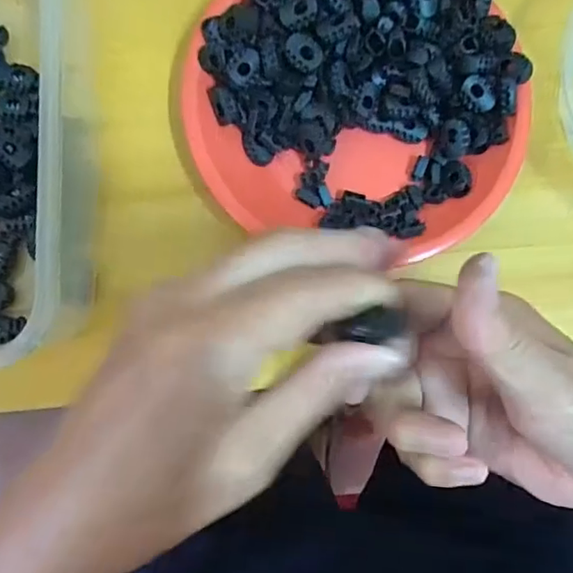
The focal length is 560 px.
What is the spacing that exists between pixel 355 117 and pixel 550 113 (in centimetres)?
12.6

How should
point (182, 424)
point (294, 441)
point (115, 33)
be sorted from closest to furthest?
point (182, 424), point (294, 441), point (115, 33)

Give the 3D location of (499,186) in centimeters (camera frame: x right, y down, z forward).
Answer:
(12.3, -5.8, 31.6)

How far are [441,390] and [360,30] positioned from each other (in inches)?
8.15

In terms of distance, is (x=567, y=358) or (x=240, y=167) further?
(x=240, y=167)

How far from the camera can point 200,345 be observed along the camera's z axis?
0.164m

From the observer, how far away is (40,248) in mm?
246

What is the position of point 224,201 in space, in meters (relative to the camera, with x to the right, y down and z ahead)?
(-0.034, -0.047, 0.313)

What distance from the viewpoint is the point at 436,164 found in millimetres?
332

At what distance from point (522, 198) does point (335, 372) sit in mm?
216

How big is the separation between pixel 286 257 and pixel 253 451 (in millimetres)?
63

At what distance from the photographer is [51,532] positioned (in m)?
0.177

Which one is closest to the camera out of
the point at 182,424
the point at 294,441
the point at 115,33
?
the point at 182,424

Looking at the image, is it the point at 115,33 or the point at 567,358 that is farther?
the point at 115,33

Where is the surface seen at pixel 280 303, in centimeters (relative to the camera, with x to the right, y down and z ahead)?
(-0.2, 0.5, 17.6)

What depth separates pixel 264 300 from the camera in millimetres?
175

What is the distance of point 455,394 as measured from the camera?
0.791ft

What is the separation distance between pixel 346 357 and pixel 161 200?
8.57 inches

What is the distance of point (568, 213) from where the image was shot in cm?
34.2

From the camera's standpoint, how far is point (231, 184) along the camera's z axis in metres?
0.319

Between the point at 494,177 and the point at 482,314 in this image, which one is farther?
the point at 494,177

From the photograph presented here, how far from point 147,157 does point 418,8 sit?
0.610 ft

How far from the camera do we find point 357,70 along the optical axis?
32.4cm
